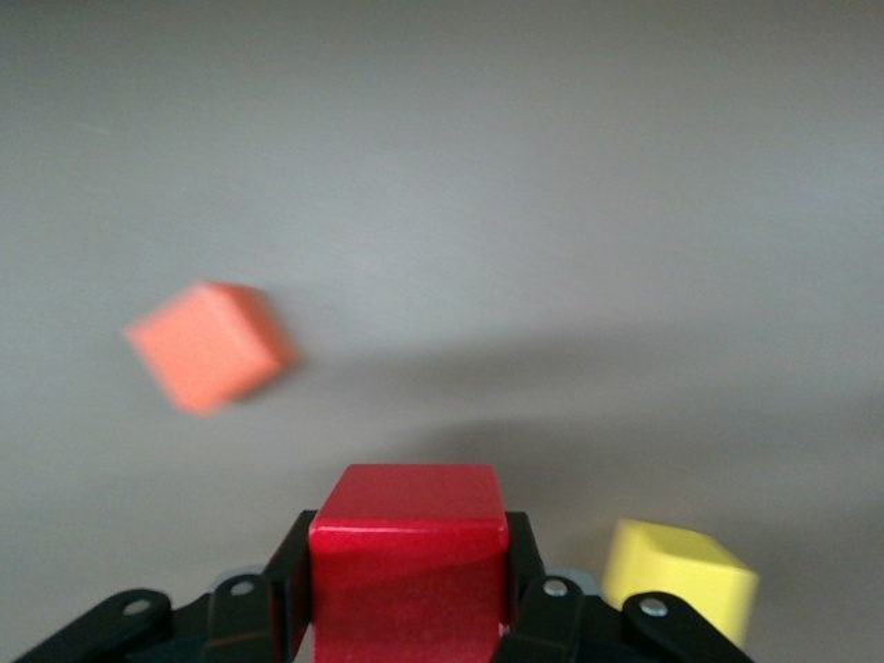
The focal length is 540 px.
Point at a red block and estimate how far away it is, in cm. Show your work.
Location: (409, 539)
Endpoints: (311, 563), (506, 563)
Size in pixels = 506 − 311 = 195 px
Actual size ≈ 4.8 cm
Depth = focal length × actual size ÷ size in pixels = 540 × 4.8 ÷ 195 = 13.3 cm
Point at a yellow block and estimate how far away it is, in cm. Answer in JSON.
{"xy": [655, 558], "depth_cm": 28.8}
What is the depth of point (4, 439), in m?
0.310
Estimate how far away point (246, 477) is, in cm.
31.6
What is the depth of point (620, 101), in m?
0.308
